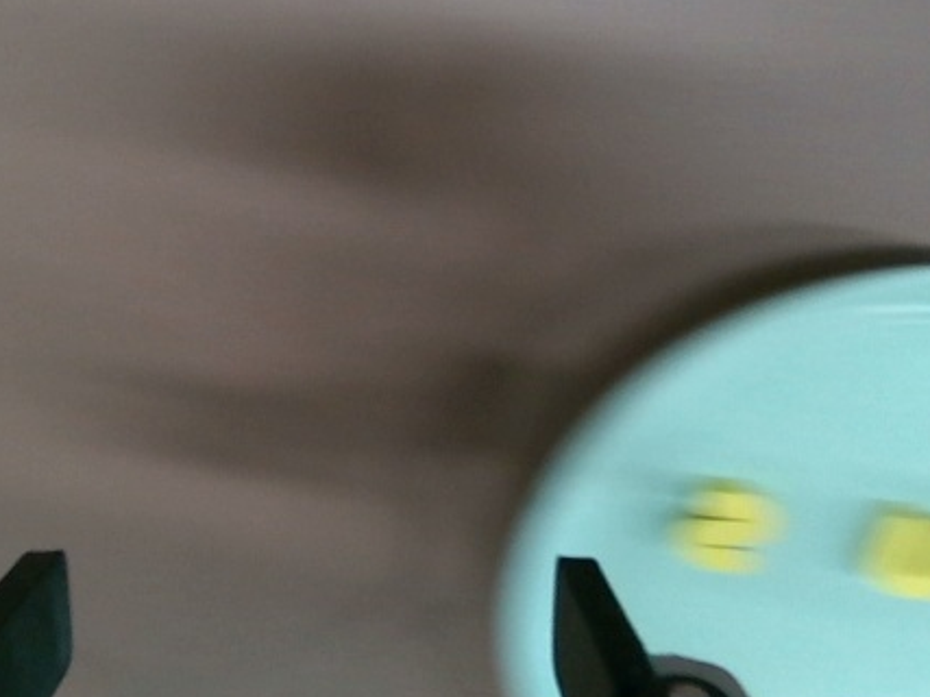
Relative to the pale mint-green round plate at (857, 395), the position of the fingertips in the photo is lower.
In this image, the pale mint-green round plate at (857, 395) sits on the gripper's right.
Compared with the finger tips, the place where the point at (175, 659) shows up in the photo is lower.
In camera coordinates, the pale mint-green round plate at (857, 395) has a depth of 0.213 meters.
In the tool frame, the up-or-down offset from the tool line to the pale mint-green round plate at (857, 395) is 0.023 meters up.
